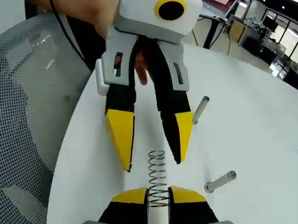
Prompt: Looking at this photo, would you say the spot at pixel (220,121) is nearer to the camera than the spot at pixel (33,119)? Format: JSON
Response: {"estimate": false}

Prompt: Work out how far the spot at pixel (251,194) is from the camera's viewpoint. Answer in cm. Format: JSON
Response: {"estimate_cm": 17.4}

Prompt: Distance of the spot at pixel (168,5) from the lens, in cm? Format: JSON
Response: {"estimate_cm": 9.9}

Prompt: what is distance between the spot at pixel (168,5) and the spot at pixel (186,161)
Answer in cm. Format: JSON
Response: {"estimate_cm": 19.8}

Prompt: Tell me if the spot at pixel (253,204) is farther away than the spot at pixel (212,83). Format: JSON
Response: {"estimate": false}

